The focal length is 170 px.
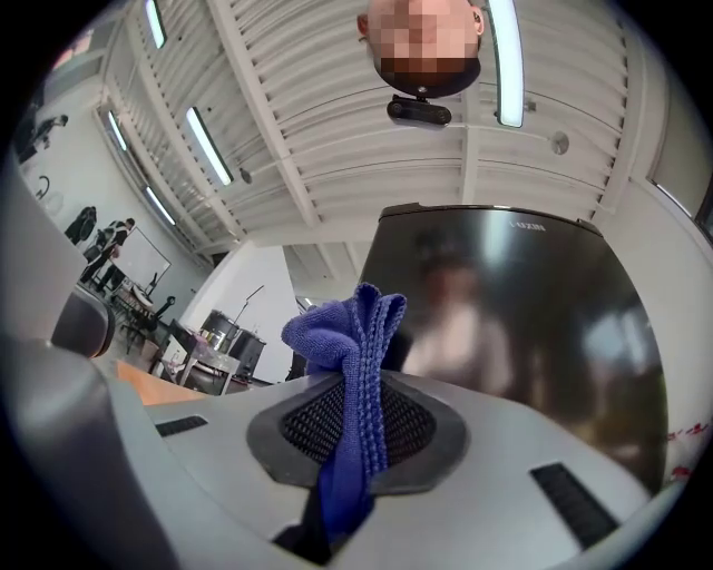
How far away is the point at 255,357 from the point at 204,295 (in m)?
1.83

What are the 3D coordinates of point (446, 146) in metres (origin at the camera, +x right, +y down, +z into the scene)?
(0.837, -1.356, 1.240)

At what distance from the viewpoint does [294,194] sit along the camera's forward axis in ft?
6.18

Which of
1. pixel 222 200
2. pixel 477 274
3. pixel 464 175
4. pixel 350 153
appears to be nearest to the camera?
pixel 477 274

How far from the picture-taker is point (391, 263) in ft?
0.60

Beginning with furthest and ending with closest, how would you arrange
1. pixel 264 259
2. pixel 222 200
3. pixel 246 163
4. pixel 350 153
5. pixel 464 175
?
pixel 264 259
pixel 222 200
pixel 246 163
pixel 350 153
pixel 464 175

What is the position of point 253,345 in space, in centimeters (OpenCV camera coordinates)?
(-236.5, 134.3, 321.1)

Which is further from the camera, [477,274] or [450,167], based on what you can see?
[450,167]

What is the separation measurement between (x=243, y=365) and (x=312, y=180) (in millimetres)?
3769

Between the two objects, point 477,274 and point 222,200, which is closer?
point 477,274

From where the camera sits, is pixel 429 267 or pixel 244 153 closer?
pixel 429 267

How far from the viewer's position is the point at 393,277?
17.5cm

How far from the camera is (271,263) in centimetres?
355.9

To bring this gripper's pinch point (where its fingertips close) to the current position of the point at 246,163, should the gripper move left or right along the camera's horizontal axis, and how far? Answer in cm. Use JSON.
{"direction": "left", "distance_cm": 161.7}

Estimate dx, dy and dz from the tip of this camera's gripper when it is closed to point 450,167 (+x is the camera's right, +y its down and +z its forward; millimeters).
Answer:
(945, -1277, 1290)

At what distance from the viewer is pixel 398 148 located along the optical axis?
1.40 meters

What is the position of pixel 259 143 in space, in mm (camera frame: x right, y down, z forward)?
(-1293, -1818, 1547)

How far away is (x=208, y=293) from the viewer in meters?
2.31

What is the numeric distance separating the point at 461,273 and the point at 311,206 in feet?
7.89

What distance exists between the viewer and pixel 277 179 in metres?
1.97

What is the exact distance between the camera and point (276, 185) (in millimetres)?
2048

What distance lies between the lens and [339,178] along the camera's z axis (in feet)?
6.00

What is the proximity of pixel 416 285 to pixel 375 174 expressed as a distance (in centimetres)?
199.0

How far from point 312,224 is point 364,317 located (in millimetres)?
2446

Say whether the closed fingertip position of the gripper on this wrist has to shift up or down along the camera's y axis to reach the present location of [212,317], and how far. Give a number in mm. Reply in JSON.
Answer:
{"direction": "down", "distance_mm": 529}

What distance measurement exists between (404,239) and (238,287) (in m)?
3.63

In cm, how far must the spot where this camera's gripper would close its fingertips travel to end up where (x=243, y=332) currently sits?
410.8
